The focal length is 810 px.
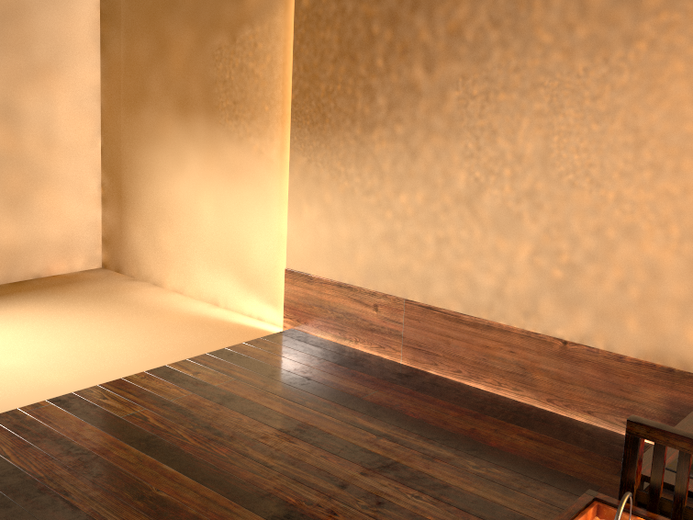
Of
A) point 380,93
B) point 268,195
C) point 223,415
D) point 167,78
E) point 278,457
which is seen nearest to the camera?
point 278,457

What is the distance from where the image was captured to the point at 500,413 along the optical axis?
3381 mm

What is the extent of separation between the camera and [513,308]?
11.4 ft

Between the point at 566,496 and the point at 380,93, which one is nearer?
the point at 566,496

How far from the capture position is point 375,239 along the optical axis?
12.9 ft

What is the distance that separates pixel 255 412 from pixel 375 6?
1.90m

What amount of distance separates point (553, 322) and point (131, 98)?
10.1 ft

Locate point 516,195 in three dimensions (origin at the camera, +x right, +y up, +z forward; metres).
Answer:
(0.72, 0.27, 3.40)

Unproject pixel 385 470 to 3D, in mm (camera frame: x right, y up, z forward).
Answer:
(135, -729, 2863)

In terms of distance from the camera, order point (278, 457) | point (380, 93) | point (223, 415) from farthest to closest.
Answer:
point (380, 93), point (223, 415), point (278, 457)

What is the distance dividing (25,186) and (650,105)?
3.74 m

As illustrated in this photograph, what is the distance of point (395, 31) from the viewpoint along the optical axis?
3.69 meters

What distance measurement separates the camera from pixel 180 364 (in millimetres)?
3790

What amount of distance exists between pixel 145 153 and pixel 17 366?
68.8 inches

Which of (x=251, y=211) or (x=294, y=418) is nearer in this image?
(x=294, y=418)

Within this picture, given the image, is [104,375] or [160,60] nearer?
[104,375]

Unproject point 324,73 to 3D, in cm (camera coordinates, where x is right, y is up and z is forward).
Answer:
(-11, 93, 400)

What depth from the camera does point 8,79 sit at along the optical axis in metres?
4.84

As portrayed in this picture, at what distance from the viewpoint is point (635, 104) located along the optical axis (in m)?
3.01

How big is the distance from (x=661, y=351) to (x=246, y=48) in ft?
8.71

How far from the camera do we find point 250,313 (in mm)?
4692

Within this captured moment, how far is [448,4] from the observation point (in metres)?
3.48

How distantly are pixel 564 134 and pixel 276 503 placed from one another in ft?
5.83
